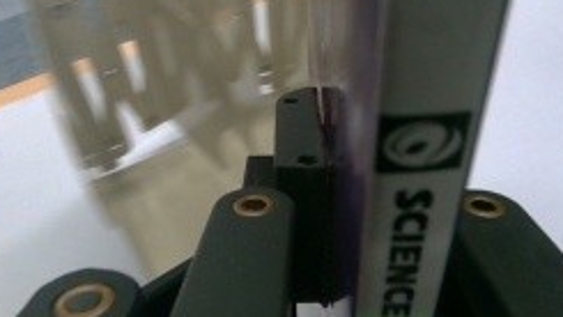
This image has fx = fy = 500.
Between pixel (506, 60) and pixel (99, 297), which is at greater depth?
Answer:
Ranking pixel (506, 60) and pixel (99, 297) by depth, the farther comes out as pixel (506, 60).
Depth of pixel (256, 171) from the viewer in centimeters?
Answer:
The image puts pixel (256, 171) at a depth of 9.5 cm.
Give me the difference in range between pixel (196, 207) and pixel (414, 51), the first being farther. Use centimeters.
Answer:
In this image, pixel (196, 207) is behind pixel (414, 51) by roughly 33.8 cm.
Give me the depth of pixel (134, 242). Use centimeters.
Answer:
Pixel (134, 242) lies at roughly 36.8 cm from the camera.
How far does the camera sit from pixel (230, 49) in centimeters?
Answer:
The image puts pixel (230, 49) at a depth of 37.6 cm.
